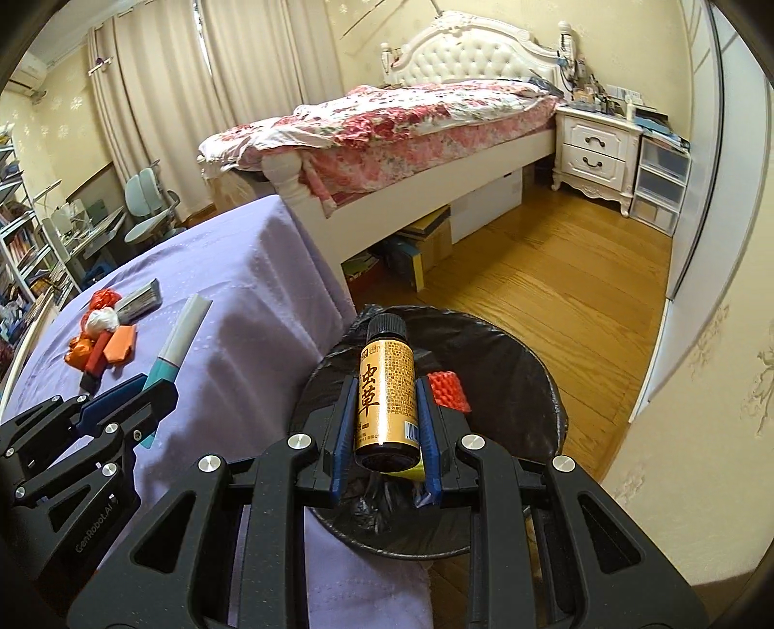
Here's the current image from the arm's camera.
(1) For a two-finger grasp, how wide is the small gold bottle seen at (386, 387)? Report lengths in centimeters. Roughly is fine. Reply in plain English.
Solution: A grasp on the small gold bottle seen at (386, 387) requires a jaw opening of about 2 cm.
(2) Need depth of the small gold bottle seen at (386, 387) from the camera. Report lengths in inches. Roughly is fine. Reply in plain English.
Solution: The small gold bottle seen at (386, 387) is at a depth of 4 in.
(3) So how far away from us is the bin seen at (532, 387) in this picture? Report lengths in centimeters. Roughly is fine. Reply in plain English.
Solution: The bin seen at (532, 387) is at a depth of 27 cm.
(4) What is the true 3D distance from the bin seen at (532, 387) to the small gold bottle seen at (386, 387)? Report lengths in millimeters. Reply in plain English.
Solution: The bin seen at (532, 387) and the small gold bottle seen at (386, 387) are 224 mm apart.
